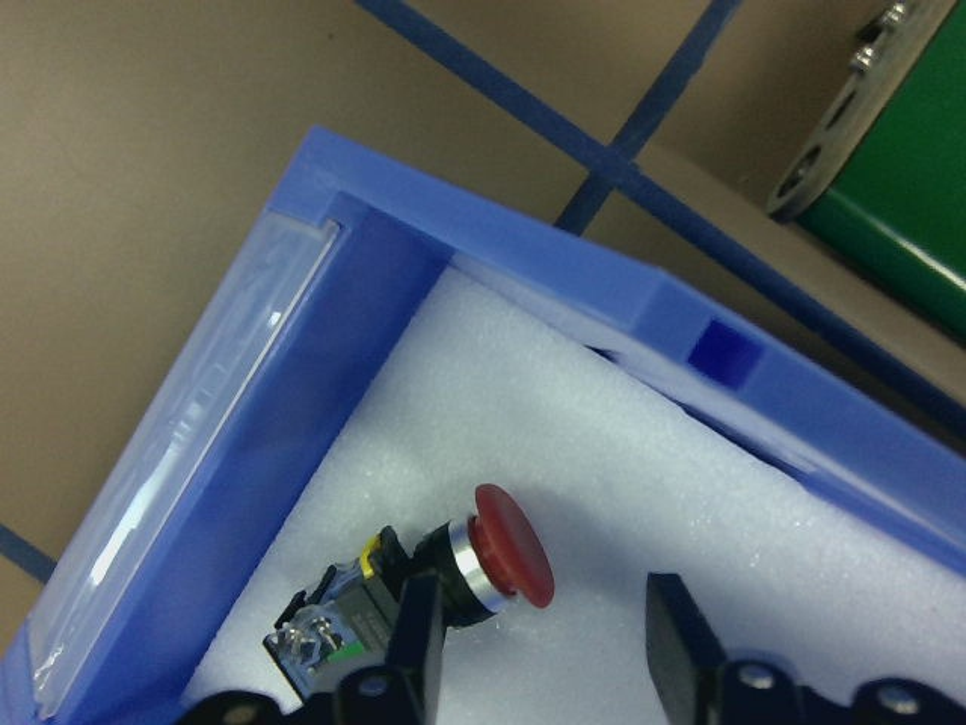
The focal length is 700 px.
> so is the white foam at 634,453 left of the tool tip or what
no
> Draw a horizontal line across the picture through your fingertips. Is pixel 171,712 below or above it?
Pixel 171,712 appears below the fingertips in the picture.
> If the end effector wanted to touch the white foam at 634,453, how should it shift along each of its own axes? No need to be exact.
Shift 3 cm to the right, 2 cm up and 7 cm forward.
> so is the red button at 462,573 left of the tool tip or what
yes
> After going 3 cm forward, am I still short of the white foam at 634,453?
yes
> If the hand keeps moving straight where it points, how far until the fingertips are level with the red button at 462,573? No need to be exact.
3 cm or so.
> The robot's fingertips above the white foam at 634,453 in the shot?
No.
